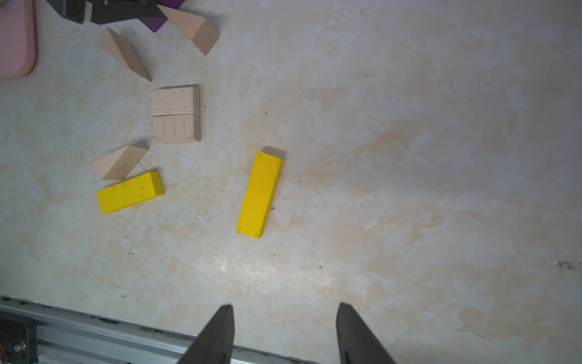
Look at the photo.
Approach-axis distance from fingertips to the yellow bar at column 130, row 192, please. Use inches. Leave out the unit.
6.6
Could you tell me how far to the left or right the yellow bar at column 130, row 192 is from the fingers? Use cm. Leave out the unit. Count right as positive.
-20.5
